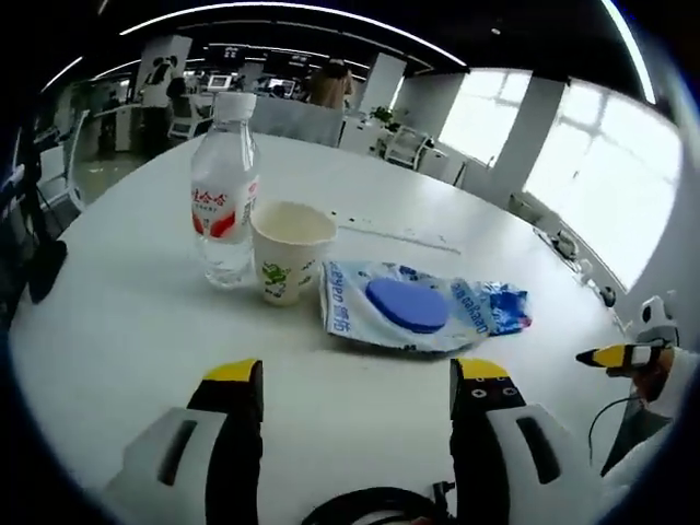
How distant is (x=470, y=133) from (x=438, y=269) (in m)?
3.881

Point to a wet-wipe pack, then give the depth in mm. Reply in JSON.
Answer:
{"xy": [407, 308], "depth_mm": 236}

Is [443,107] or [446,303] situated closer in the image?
[446,303]

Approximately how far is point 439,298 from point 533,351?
20.2 centimetres

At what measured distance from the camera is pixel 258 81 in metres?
2.229

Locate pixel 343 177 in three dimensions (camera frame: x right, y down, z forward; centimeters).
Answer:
(-3.3, -20.9, 56.4)

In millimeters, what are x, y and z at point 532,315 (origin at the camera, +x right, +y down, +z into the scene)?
(343, 109, 347)

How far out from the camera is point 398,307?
23.2 cm

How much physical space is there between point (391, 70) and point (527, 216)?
4736 mm

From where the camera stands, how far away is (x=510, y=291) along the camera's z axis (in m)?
0.315

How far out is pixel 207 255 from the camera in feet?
0.574

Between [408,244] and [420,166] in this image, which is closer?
[408,244]

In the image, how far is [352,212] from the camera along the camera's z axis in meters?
0.417

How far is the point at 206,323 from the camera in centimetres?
16.9

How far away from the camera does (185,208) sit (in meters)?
0.278

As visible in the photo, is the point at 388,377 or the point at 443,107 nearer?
the point at 388,377

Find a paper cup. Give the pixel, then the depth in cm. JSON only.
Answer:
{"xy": [289, 251], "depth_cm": 16.7}

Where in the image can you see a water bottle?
[224,202]

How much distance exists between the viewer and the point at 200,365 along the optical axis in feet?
0.454

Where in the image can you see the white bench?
(120, 316)

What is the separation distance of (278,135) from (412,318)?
92.1cm
